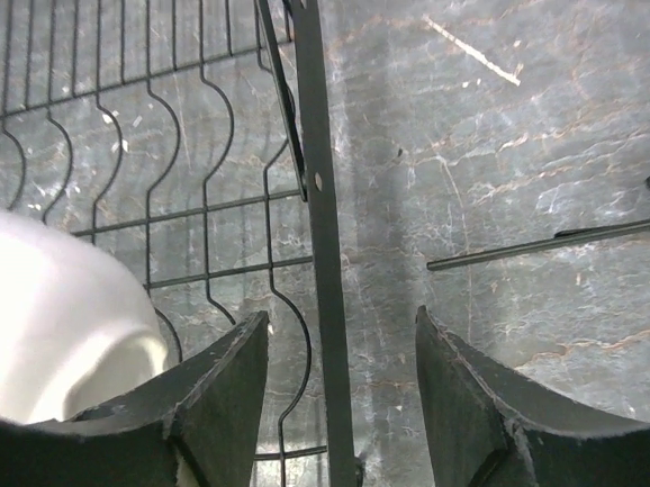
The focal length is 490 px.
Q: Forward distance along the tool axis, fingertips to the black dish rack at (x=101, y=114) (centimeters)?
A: About 20 cm.
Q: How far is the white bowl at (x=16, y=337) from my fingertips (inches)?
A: I'd put it at 3 in.
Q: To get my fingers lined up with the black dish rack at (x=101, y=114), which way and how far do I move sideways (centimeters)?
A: Should be 16 cm to the left.
